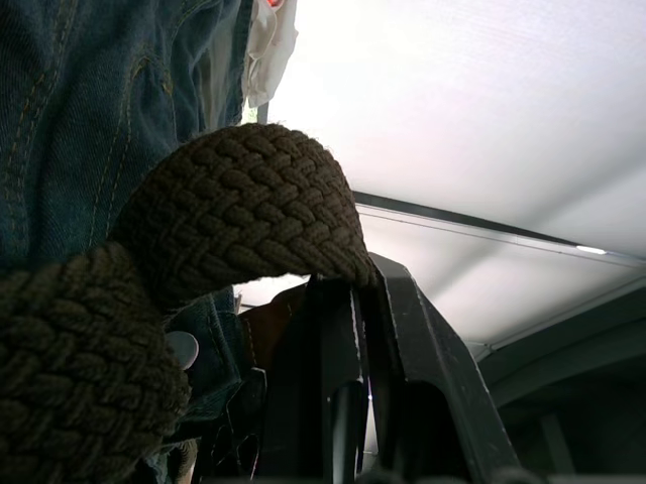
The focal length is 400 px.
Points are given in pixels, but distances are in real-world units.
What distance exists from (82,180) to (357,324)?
0.12 m

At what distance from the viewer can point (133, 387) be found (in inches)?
2.63

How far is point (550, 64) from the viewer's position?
0.92 metres

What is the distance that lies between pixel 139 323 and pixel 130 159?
115 millimetres

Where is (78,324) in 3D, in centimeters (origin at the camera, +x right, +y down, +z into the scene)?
(-3.8, 1.3, 6.2)

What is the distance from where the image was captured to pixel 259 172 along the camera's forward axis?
7.4 cm

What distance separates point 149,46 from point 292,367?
0.17 m

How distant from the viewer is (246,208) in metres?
0.07

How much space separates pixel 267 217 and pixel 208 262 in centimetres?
1.3

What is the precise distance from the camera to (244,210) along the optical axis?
7.2 centimetres

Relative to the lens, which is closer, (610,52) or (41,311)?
(41,311)

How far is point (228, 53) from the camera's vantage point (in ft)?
1.40

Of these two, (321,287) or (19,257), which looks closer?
(321,287)

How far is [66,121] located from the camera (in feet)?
0.42

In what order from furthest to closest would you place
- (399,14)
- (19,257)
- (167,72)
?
(399,14)
(167,72)
(19,257)

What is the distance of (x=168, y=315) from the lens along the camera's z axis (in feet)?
0.26

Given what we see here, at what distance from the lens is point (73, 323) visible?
6.2cm

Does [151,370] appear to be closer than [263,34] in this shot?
Yes

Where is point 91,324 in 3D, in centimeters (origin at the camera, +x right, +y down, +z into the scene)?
(-3.7, 1.3, 6.3)

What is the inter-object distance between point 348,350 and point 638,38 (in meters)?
1.14

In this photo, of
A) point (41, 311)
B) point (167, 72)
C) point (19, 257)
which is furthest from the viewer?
point (167, 72)

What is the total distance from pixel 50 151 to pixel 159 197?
0.07 m

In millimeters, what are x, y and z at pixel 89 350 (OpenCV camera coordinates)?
(-37, 17, 62)
